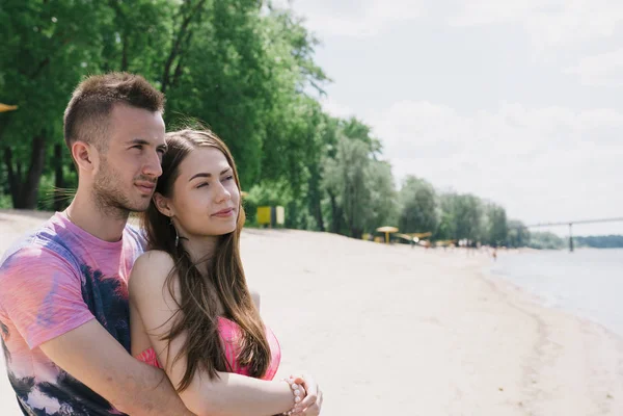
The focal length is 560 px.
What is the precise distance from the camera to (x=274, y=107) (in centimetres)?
2750

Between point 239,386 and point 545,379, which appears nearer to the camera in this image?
point 239,386

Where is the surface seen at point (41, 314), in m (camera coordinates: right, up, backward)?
(-0.88, -0.35, -1.81)

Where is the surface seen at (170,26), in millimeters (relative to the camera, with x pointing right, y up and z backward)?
(-5963, 7679, -23594)

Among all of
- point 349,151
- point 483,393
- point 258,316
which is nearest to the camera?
point 258,316

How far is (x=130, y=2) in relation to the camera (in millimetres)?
21906

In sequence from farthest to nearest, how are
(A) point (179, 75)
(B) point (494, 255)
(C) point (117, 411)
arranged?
(B) point (494, 255) > (A) point (179, 75) > (C) point (117, 411)

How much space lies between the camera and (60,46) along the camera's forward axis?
18.7 metres

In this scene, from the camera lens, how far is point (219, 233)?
2.42 meters

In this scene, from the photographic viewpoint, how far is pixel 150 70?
25203 millimetres

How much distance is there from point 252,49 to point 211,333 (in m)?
25.1

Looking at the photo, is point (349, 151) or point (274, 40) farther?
point (349, 151)

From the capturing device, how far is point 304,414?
2.31 metres

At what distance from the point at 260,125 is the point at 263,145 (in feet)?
10.6

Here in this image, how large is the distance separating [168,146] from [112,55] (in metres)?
22.4

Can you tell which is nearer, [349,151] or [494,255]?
[349,151]

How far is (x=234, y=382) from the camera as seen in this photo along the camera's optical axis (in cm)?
211

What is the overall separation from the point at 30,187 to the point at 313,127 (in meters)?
16.5

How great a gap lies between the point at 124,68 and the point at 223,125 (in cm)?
468

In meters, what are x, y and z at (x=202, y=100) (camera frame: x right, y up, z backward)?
(-4.84, 4.80, -24.84)

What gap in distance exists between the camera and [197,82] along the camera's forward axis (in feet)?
81.9

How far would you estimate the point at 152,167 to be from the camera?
2.19 meters

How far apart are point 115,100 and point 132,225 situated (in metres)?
0.88
